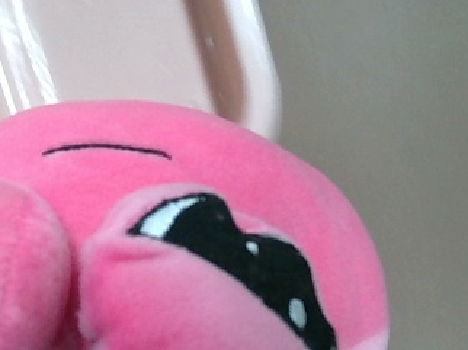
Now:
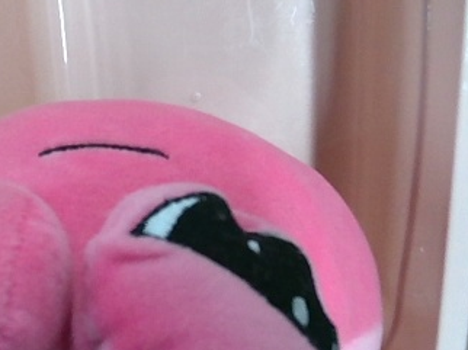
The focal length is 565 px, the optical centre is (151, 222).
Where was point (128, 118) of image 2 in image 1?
moved
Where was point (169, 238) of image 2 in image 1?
moved
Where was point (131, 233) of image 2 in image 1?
moved
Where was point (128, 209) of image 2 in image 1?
moved
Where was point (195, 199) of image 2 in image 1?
moved
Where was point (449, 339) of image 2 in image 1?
[244, 39]
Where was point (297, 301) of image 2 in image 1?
on the gripper
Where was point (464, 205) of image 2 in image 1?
out of view
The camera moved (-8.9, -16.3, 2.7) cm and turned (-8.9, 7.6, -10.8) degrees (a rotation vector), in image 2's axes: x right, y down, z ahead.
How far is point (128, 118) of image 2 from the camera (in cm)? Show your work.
In image 1: it moved, so can't triangulate
Depth by eye ~ 14.8 cm
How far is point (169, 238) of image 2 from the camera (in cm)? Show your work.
In image 1: it moved, so can't triangulate
Depth by eye ~ 10.8 cm
